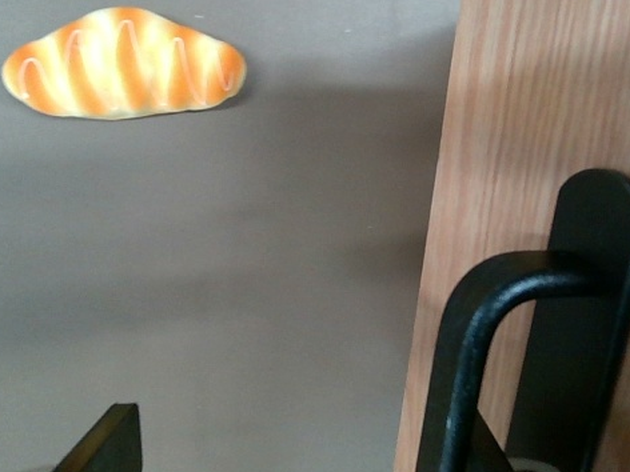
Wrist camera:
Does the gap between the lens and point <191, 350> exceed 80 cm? No.
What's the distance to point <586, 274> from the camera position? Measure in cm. 13
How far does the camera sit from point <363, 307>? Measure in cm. 41
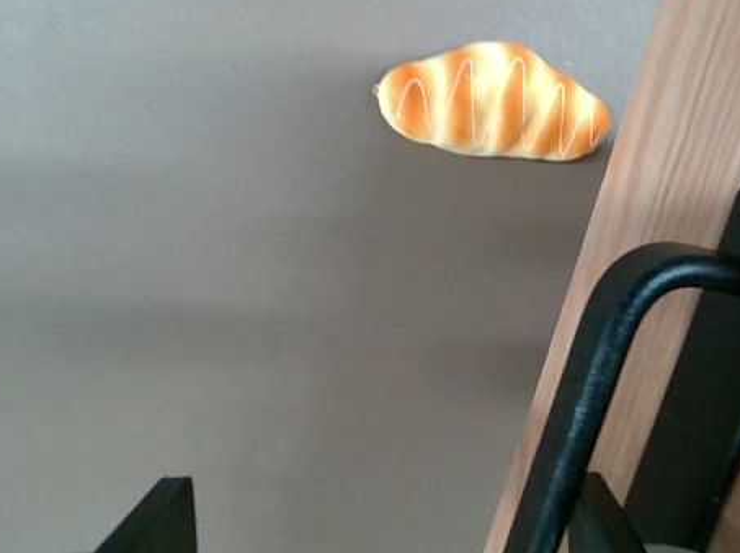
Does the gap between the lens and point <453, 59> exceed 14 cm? Yes.
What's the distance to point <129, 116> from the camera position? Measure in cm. 36
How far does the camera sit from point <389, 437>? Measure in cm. 42
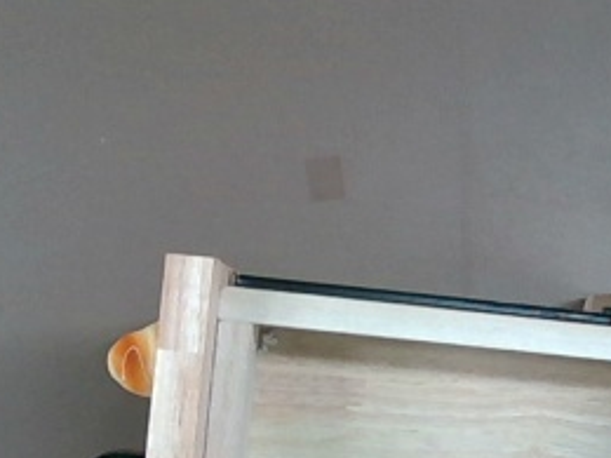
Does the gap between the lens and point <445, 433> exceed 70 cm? No.
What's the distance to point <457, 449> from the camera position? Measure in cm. 40
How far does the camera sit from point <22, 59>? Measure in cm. 63
